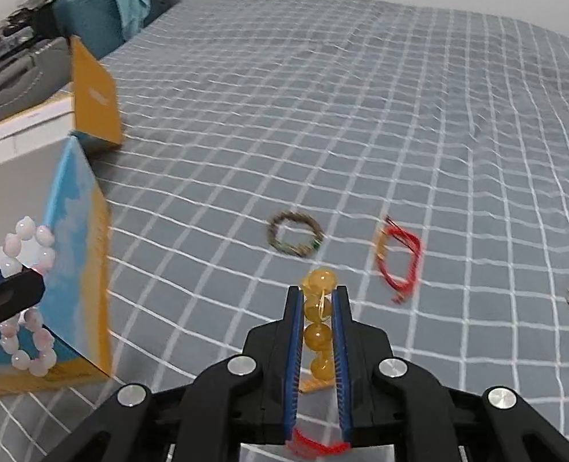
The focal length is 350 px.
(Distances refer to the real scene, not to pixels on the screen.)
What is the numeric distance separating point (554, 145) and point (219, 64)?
0.72 m

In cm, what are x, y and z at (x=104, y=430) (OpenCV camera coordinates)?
(-3.6, 3.9, 5.5)

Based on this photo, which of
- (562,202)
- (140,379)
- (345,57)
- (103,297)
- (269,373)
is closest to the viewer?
(269,373)

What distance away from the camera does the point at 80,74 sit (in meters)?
0.35

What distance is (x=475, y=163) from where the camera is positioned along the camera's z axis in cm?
44.0

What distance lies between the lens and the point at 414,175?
43.1cm

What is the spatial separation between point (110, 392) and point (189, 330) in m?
0.10

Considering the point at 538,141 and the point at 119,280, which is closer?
the point at 119,280

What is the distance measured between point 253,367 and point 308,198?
1.140 ft

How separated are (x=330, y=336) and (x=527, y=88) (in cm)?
77.9

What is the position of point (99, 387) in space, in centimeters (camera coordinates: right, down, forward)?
(-17.3, 14.4, 27.1)

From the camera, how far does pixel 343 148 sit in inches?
18.98

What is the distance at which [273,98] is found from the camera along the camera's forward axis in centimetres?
60.8

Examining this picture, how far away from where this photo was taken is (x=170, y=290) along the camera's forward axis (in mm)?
334

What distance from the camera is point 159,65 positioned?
2.628ft

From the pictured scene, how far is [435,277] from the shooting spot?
317 millimetres

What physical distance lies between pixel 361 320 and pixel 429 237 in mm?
128

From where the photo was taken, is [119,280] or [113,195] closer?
[119,280]

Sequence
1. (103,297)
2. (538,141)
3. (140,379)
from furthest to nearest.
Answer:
(538,141)
(103,297)
(140,379)

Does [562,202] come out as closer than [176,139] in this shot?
Yes

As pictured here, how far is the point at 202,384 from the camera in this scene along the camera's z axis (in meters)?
0.07

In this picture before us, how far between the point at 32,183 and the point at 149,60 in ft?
2.06

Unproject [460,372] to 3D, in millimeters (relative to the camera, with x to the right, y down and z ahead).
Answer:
(142, 120, 249)
